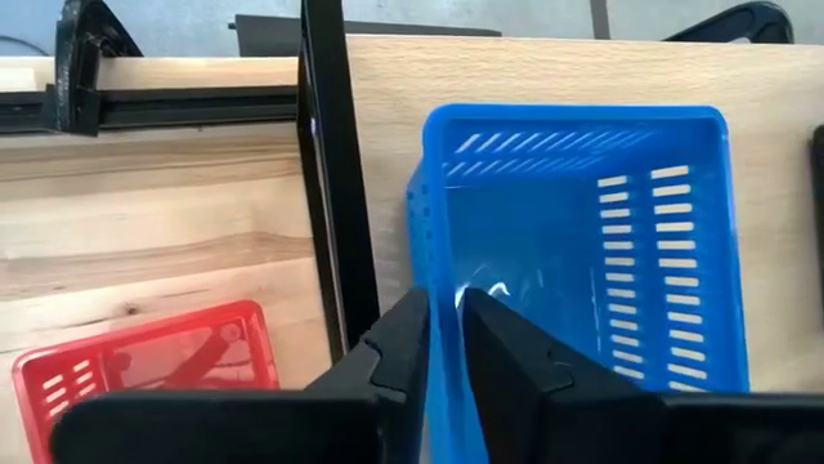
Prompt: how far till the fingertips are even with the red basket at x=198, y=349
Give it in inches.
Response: 5.2in

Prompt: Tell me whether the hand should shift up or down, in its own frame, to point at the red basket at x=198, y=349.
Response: Down

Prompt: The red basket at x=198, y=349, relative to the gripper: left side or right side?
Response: Left

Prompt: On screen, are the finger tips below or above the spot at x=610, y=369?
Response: Above

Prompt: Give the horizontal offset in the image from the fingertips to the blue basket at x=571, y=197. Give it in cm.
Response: Right by 5.8cm

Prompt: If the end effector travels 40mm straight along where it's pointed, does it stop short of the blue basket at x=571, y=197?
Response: Yes

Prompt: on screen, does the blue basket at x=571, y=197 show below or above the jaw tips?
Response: Above

